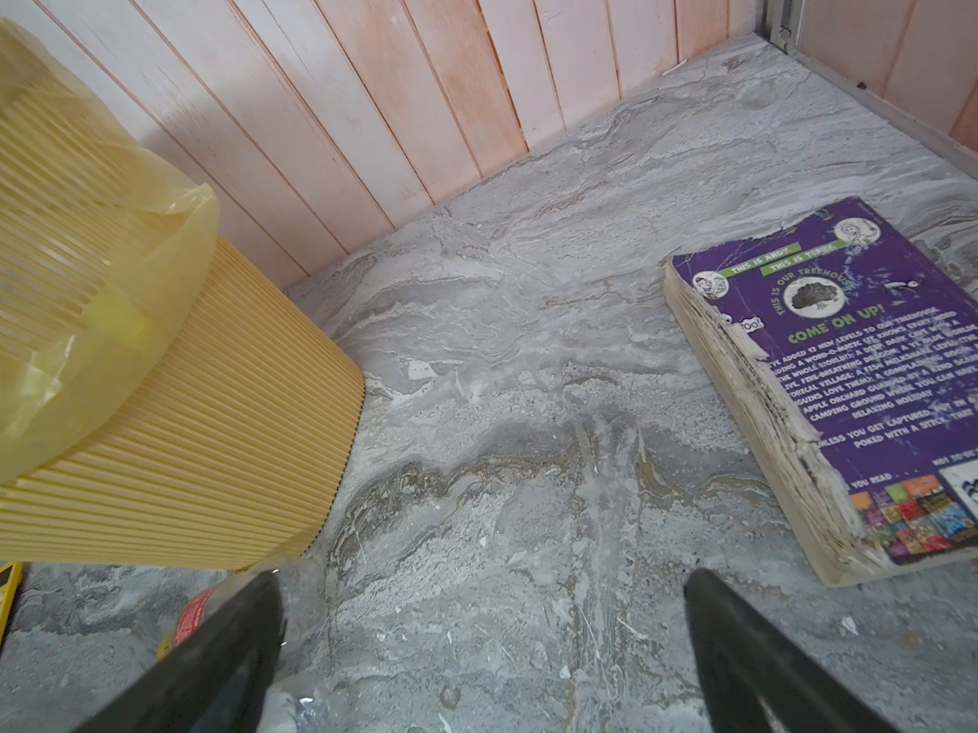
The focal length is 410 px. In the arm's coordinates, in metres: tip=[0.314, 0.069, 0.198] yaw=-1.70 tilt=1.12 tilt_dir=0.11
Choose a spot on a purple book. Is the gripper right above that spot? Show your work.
Purple book: pixel (956, 438)
Where the gripper would land: (619, 630)
Gap right in the image ≈ 0.171 m
Gap up in the image ≈ 0.067 m
Image right, in the arm's axes = (cos(yaw), sin(yaw)) = (cos(-1.70), sin(-1.70)) = (-0.129, -0.992)
Image up, in the arm's axes = (-sin(yaw), cos(yaw)) = (0.992, -0.129)
Move = gap right × image right + gap up × image up = 0.171 × (-0.129, -0.992) + 0.067 × (0.992, -0.129) = (0.044, -0.178) m
New position = tip + move = (0.314, 0.069) + (0.044, -0.178) = (0.358, -0.109) m
Length of the move = √(0.044² + (-0.178)²) = 0.183 m
Lined up (within 0.02 m)? 0.183 ≥ 0.02, so no
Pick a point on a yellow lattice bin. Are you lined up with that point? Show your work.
Yellow lattice bin: pixel (104, 322)
Where the gripper would land: (619, 630)
Gap right in the image ≈ -0.178 m
Gap up in the image ≈ 0.113 m
Image right, in the arm's axes = (cos(yaw), sin(yaw)) = (cos(-1.70), sin(-1.70)) = (-0.129, -0.992)
Image up, in the arm's axes = (-sin(yaw), cos(yaw)) = (0.992, -0.129)
Move = gap right × image right + gap up × image up = -0.178 × (-0.129, -0.992) + 0.113 × (0.992, -0.129) = (0.135, 0.162) m
New position = tip + move = (0.314, 0.069) + (0.135, 0.162) = (0.449, 0.231) m
Length of the move = √(0.135² + 0.162²) = 0.211 m
Lined up (within 0.02 m)? 0.211 ≥ 0.02, so no
